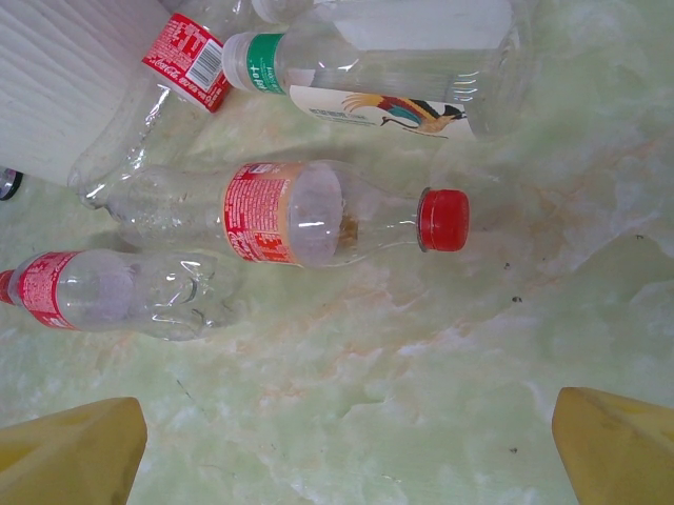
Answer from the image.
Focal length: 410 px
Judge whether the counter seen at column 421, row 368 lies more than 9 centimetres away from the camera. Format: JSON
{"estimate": true}
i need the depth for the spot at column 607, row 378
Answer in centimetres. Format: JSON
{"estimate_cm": 18.2}
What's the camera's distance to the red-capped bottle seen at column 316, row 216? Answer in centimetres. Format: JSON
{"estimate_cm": 21.1}
